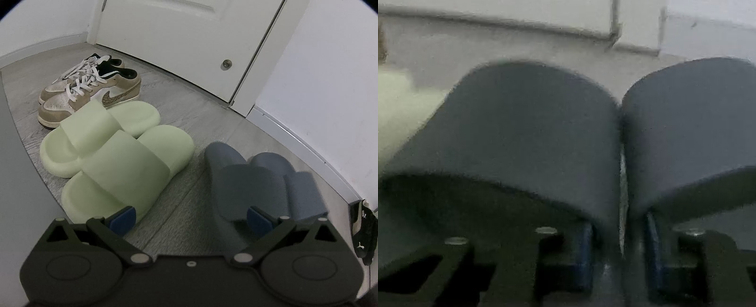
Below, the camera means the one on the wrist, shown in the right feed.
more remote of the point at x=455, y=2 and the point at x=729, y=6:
the point at x=455, y=2
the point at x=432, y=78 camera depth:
48.8 cm
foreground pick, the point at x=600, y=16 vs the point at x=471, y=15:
the point at x=600, y=16
